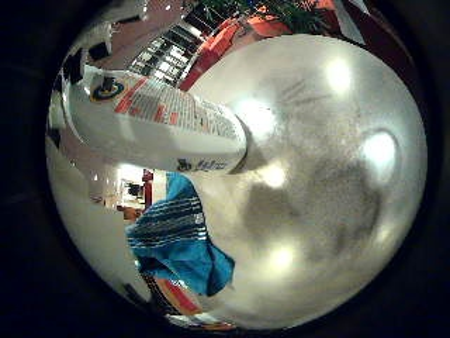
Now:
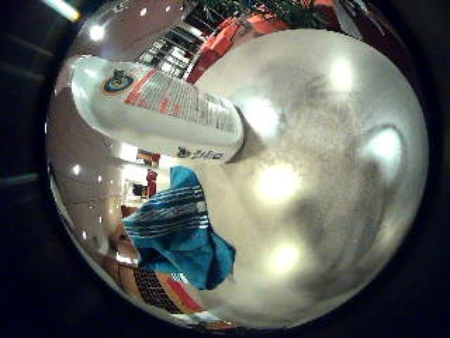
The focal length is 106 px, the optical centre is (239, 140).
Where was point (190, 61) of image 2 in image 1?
[188, 61]
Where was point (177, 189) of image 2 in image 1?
[175, 200]
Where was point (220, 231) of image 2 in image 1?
[218, 243]
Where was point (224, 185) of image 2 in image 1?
[223, 199]
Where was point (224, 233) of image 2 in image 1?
[222, 244]
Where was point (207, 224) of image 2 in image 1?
[205, 236]
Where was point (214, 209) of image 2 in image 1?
[213, 220]
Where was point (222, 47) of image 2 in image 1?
[221, 47]
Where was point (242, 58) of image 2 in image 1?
[241, 61]
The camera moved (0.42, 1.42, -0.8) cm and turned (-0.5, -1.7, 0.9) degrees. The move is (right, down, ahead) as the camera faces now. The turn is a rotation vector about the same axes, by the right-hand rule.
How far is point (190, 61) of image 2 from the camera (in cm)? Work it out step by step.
Same point in image 1: (188, 61)
Lens distortion: too large to triangulate
Estimated depth ≈ 387.5 cm
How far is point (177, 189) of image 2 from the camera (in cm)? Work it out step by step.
Same point in image 1: (175, 200)
Lens distortion: too large to triangulate
Estimated depth ≈ 14.5 cm
